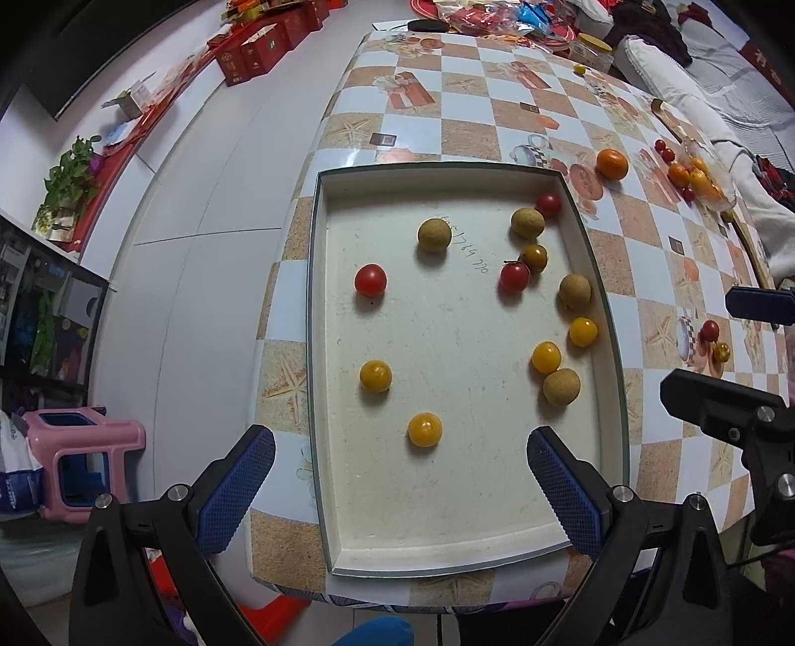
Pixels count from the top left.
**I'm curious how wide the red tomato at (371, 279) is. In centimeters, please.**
2.2 centimeters.

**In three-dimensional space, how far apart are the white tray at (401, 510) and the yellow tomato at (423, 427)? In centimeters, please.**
6.5 centimeters.

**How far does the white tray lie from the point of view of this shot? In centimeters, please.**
18.8 centimeters.

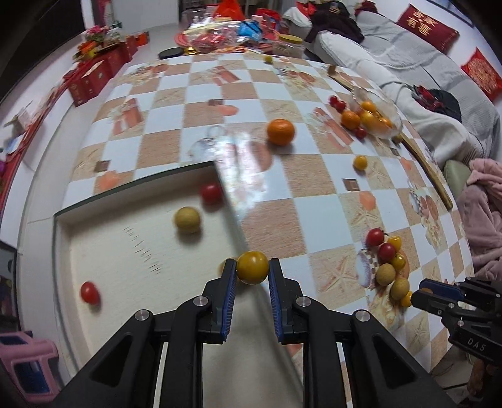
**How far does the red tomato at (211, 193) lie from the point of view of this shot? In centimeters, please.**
19.1 centimeters.

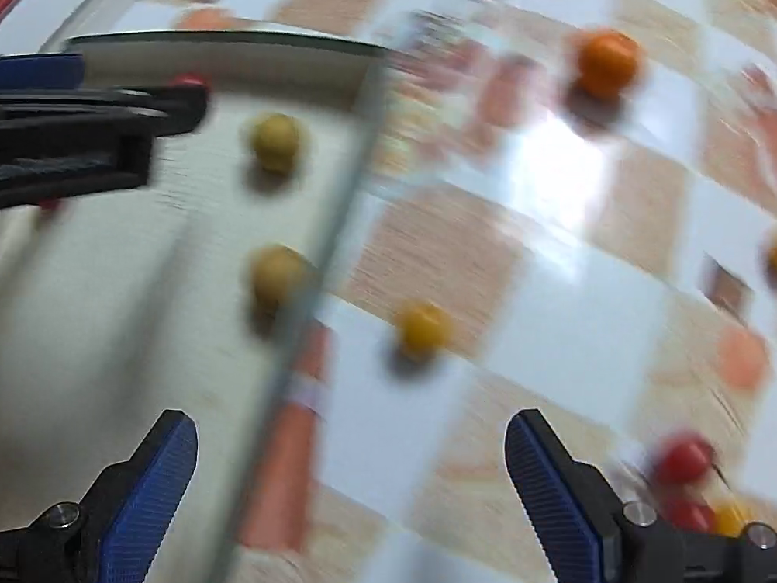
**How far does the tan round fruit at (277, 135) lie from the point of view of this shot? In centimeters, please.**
19.2 centimeters.

